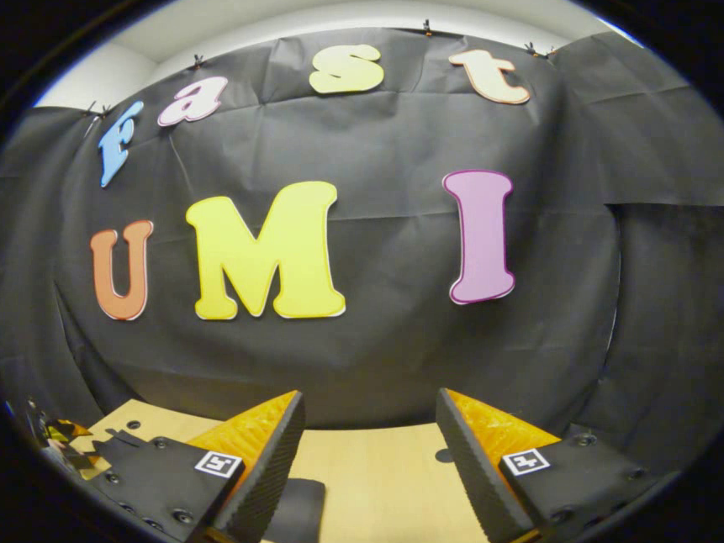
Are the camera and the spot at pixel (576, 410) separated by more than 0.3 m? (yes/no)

yes

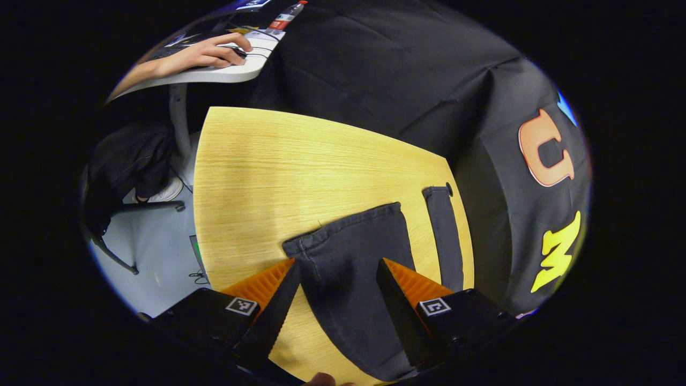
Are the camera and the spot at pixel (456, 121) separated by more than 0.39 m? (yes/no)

yes

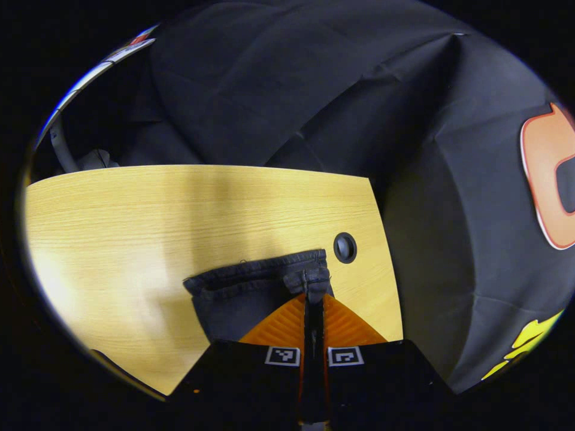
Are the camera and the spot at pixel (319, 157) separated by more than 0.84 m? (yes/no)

no

